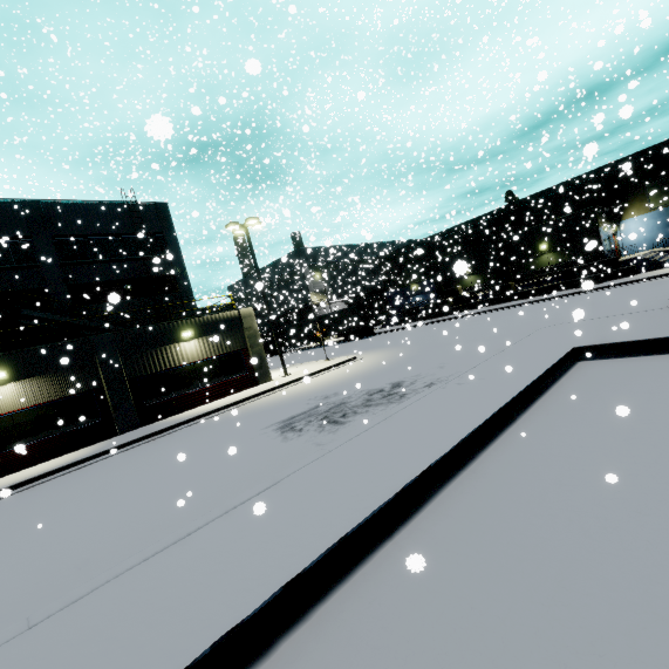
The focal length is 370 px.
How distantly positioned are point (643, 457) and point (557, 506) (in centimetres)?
178

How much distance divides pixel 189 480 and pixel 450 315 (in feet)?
114

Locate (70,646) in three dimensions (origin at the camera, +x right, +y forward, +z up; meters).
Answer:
(-2.80, 3.98, -3.32)

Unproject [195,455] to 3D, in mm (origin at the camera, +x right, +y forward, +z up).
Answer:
(-4300, 11607, -3744)

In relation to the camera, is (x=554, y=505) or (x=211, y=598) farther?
(x=554, y=505)

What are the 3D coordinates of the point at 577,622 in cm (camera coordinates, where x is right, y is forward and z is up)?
(211, 318, -251)

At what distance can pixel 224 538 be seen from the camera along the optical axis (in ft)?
17.6

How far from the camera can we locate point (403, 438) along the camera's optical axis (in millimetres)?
7412

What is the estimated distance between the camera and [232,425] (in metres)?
14.5

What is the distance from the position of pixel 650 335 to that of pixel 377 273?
200 feet

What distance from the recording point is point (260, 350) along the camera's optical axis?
944 inches

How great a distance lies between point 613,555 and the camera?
378 centimetres

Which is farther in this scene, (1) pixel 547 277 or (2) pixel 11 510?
(1) pixel 547 277

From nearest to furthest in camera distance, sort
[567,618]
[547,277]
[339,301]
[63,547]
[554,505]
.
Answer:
[567,618] < [554,505] < [63,547] < [547,277] < [339,301]

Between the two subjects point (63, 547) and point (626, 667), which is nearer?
point (626, 667)

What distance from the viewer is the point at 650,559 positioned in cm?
361

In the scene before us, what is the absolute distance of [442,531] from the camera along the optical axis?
4.93 metres

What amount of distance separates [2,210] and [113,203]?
20.3 ft

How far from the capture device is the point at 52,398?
55.8 feet

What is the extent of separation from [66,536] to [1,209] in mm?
24261

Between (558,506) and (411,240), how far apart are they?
78.4 meters

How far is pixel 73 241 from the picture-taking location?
25.5 metres

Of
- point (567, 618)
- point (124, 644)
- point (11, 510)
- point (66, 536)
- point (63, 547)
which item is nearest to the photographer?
point (567, 618)
